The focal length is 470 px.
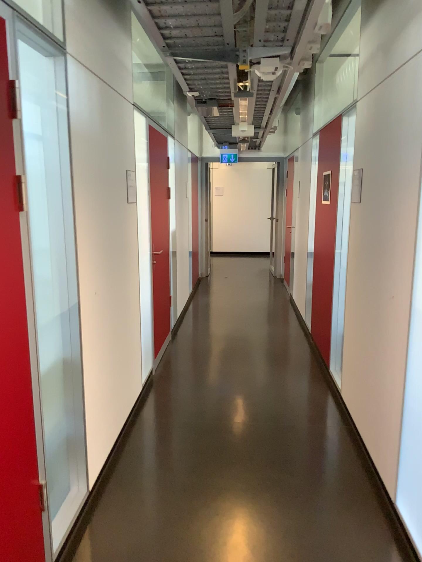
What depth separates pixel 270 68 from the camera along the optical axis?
9.03 ft

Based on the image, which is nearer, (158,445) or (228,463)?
(228,463)

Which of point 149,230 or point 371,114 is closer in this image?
point 371,114

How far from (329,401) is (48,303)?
232 cm

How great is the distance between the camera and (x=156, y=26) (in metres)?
2.12

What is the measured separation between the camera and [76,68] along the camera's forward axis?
6.84 ft

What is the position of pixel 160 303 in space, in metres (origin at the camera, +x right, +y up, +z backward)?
(-0.47, -0.26, -4.37)

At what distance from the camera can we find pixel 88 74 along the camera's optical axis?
7.32 ft

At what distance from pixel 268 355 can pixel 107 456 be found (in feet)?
7.05

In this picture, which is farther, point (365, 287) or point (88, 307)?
point (365, 287)

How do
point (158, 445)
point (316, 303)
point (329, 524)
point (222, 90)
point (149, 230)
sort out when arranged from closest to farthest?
1. point (329, 524)
2. point (158, 445)
3. point (222, 90)
4. point (149, 230)
5. point (316, 303)

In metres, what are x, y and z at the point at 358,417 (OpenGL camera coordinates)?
(0.91, -0.87, -2.85)

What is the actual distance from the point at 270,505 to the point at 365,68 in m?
2.51

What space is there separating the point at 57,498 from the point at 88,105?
1.78 m

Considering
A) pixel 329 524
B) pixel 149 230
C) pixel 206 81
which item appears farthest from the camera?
pixel 149 230

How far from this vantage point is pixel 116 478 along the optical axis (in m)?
2.57

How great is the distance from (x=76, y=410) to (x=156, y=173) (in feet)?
7.91

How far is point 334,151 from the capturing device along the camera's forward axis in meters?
3.94

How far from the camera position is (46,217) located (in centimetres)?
211

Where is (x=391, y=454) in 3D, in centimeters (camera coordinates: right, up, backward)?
(85, -85, -219)

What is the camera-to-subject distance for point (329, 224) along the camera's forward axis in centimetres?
409

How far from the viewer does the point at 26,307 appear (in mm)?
1591

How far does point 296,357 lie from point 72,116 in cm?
319
